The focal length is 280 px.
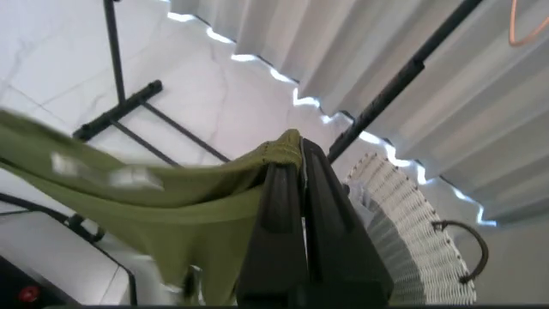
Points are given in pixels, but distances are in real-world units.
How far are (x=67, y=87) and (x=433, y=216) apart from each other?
4.338ft

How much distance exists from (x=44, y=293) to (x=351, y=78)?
124.1cm

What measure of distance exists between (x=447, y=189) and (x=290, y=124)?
94.0cm

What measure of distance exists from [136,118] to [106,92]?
0.175m

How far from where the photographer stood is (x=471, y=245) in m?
1.259

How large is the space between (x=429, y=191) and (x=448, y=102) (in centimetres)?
50.6

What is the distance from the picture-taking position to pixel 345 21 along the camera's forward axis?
1114 mm

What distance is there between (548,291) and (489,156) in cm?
57.7

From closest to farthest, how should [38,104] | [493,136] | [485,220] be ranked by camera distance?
[38,104], [493,136], [485,220]

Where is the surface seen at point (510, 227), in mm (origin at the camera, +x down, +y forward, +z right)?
(305, 1167, 1019)

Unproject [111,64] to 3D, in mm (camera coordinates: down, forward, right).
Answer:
(-390, 1174, -686)

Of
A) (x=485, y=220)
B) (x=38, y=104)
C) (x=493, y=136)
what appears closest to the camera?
(x=38, y=104)

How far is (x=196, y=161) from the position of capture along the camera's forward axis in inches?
41.98

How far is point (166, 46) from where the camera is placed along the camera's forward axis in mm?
1339

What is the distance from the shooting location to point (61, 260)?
54.9 cm

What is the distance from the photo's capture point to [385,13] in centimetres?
105.0

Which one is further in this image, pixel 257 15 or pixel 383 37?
pixel 257 15

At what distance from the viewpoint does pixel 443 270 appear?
708 mm

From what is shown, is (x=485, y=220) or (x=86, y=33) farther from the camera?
(x=485, y=220)

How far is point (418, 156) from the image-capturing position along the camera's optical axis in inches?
56.58

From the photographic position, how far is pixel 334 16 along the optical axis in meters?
1.150

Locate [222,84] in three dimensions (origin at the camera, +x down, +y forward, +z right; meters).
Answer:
(-0.342, 1.331, -0.236)
